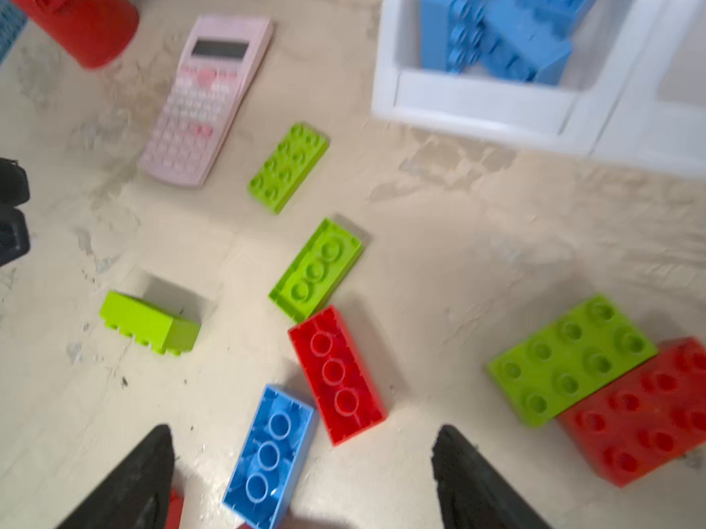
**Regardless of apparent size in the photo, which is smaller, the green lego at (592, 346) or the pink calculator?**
The green lego.

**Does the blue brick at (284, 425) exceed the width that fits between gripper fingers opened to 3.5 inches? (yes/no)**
No.

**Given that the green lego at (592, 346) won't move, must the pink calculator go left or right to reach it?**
Right.

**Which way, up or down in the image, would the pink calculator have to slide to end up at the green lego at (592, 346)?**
Down.

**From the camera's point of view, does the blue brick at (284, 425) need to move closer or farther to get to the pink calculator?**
Farther.

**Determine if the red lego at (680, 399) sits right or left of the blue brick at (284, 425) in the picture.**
Right.

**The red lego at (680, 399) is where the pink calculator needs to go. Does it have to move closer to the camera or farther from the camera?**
Closer.

